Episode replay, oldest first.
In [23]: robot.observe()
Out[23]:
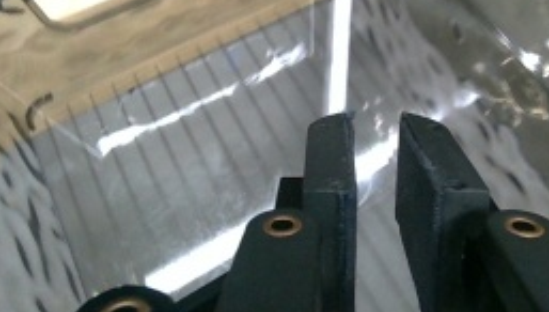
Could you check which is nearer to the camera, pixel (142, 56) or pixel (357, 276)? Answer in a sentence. Of the two, pixel (142, 56) and pixel (357, 276), the one nearest the camera is pixel (357, 276).
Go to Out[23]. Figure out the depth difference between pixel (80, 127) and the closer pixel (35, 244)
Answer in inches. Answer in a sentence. The additional distance from the camera to pixel (80, 127), beyond pixel (35, 244), is 1.8 inches.
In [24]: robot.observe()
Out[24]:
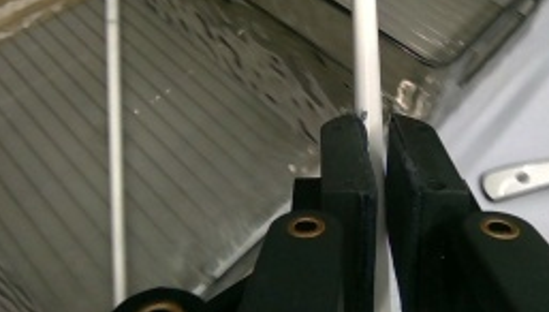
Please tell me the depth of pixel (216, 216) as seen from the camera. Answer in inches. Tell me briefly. The camera sees pixel (216, 216) at a depth of 9.5 inches.
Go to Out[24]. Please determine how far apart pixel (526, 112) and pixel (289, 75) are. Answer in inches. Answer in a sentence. A string stretched from pixel (526, 112) to pixel (289, 75) would measure 5.9 inches.
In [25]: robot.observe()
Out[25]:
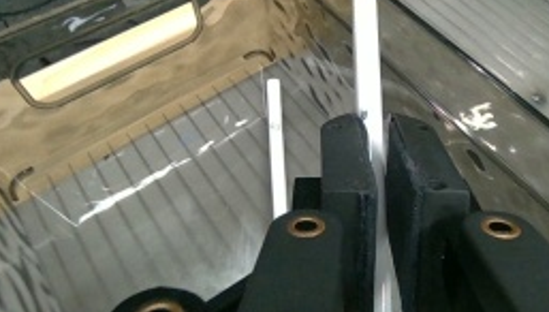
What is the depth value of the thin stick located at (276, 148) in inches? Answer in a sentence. The distance from the camera to the thin stick located at (276, 148) comes out to 9.2 inches.
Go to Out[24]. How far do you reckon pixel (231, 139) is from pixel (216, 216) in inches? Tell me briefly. As the crow flies, pixel (231, 139) to pixel (216, 216) is 1.8 inches.
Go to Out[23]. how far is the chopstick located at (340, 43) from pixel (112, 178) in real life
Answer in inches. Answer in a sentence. Going straight from pixel (112, 178) to the chopstick located at (340, 43) covers 4.6 inches.
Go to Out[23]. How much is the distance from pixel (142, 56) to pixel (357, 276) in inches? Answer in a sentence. The actual distance between pixel (142, 56) and pixel (357, 276) is close to 5.4 inches.
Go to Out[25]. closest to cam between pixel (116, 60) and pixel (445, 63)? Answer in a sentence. Weighing pixel (116, 60) against pixel (445, 63) for camera distance, the nearer is pixel (445, 63).
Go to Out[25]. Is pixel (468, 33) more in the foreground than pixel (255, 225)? No.
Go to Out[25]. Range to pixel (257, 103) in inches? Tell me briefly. From the lens, pixel (257, 103) is about 10.2 inches away.
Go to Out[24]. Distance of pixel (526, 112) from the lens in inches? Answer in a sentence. Relative to the camera, pixel (526, 112) sits at a depth of 10.4 inches.
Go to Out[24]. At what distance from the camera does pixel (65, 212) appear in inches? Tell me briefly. The scene depth at pixel (65, 212) is 10.0 inches.
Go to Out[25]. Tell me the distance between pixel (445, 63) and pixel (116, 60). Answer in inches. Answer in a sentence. The segment joining pixel (445, 63) and pixel (116, 60) has a length of 6.1 inches.
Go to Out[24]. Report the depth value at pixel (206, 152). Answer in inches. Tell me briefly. In camera coordinates, pixel (206, 152) has a depth of 10.3 inches.
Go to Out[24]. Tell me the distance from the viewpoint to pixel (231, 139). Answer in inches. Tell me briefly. The depth of pixel (231, 139) is 10.4 inches.
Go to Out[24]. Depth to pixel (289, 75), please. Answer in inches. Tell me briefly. Pixel (289, 75) appears at a camera distance of 9.1 inches.
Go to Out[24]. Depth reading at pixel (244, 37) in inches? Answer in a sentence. From the look of it, pixel (244, 37) is 9.6 inches from the camera.
